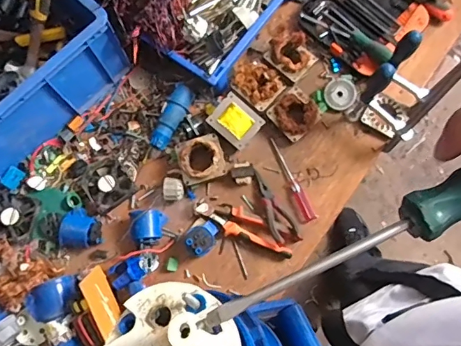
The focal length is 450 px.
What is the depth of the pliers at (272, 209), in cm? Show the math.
Edge pixels: (252, 176), (300, 240)
Physical span across the line of sight ≈ 14.3 cm
Span in the image = sqrt((300 - 252)^2 + (240 - 176)^2) = 80 px
Distance = focal length * physical span / span in the image = 450 * 14.3 / 80 = 80.4 cm
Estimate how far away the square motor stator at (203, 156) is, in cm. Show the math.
Edge pixels: (179, 168), (223, 151)
Physical span across the line of sight ≈ 8.7 cm
Span in the image = sqrt((223 - 179)^2 + (168 - 151)^2) = 47 px
Distance = focal length * physical span / span in the image = 450 * 8.7 / 47 = 83.3 cm
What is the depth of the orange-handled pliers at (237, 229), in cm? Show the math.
Edge pixels: (195, 213), (291, 248)
Physical span across the line of sight ≈ 18.7 cm
Span in the image = sqrt((291 - 195)^2 + (248 - 213)^2) = 102 px
Distance = focal length * physical span / span in the image = 450 * 18.7 / 102 = 82.5 cm
